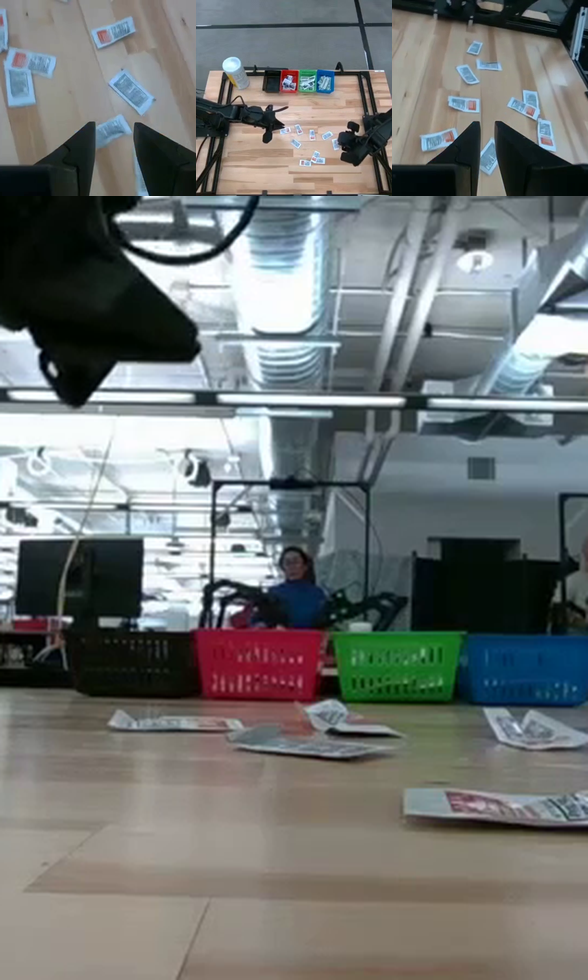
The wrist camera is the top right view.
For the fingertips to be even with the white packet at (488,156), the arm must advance fourteen centimetres.
